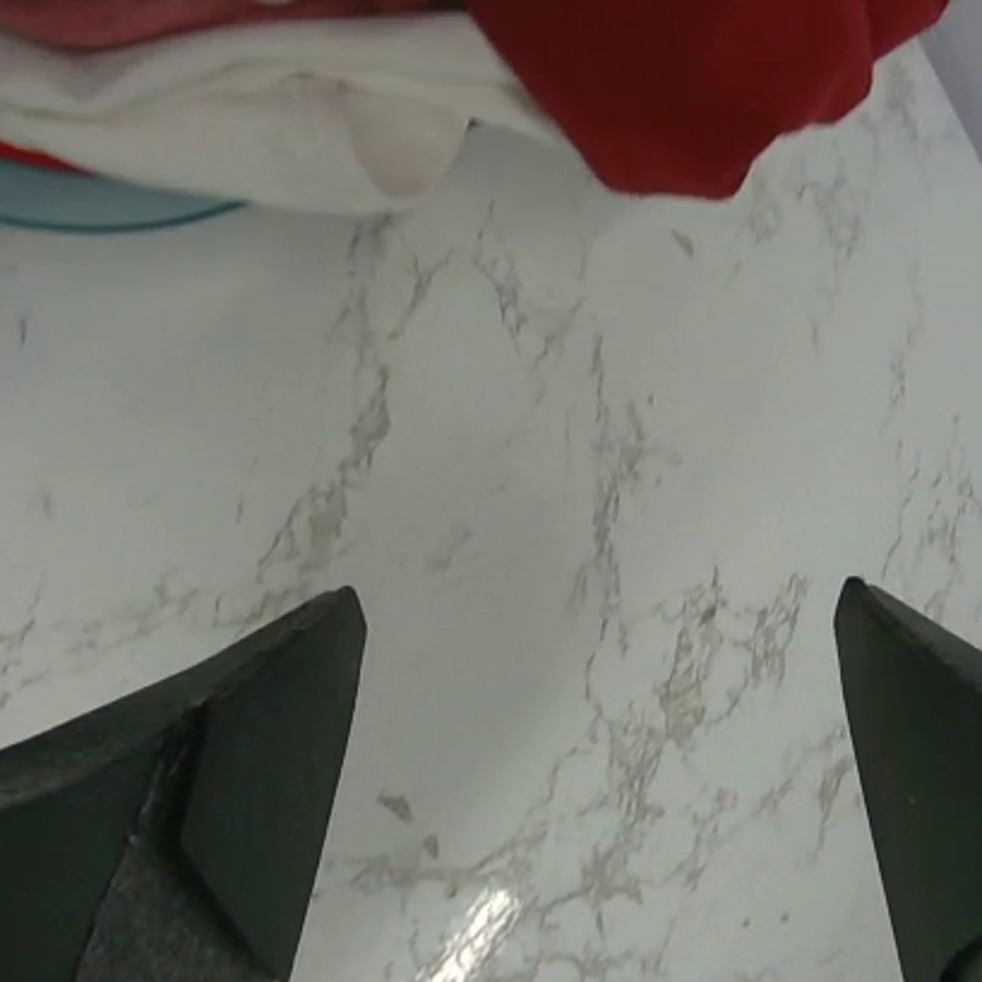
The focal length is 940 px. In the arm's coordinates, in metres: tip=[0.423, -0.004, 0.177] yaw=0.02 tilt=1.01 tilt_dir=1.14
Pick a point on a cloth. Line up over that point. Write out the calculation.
Cloth: at (678, 44)
Spot straight below the gripper: (292, 554)
Gap right in the picture ≈ 0.043 m
Gap up in the picture ≈ 0.113 m
Picture right, in the arm's axes = (cos(yaw), sin(yaw)) = (cos(0.02), sin(0.02)) = (1.000, 0.020)
Picture up, in the arm's axes = (-sin(yaw), cos(yaw)) = (-0.020, 1.000)
Move = gap right * picture right + gap up * picture up = 0.043 * (1.000, 0.020) + 0.113 * (-0.020, 1.000) = (0.041, 0.114) m
Target = tip + move = (0.423, -0.004) + (0.041, 0.114) = (0.464, 0.110) m
Length of the move = sqrt(0.041^2 + 0.114^2) = 0.121 m
Lined up to begin with (within 0.02 m)? 0.121 >= 0.02, so no
